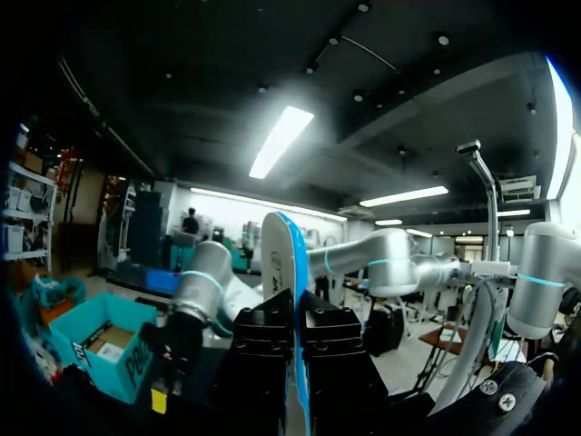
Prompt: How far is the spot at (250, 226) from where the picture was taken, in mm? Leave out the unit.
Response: 1548

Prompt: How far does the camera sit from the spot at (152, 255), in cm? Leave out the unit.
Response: 143.9

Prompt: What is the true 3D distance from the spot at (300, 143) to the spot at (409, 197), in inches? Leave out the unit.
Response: 104.2

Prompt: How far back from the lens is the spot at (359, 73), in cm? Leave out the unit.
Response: 162.3

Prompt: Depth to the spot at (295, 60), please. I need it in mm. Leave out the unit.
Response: 1577

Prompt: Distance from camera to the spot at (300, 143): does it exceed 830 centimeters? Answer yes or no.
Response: no

